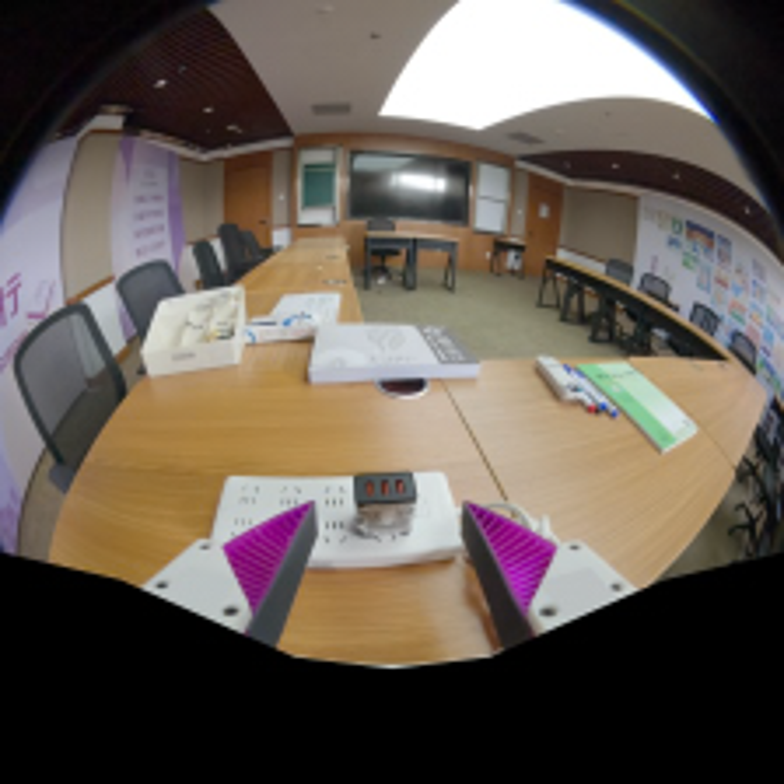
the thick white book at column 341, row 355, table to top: 26 mm
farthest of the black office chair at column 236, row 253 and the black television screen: The black television screen
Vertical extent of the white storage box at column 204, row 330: 105 mm
